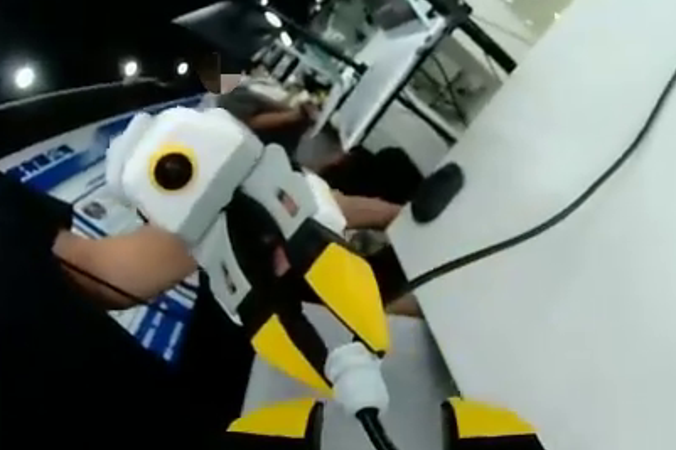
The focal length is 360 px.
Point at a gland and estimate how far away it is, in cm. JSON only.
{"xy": [356, 383], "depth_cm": 12.6}
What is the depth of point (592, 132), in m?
0.311
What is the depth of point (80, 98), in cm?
200.3
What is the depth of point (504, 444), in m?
0.072
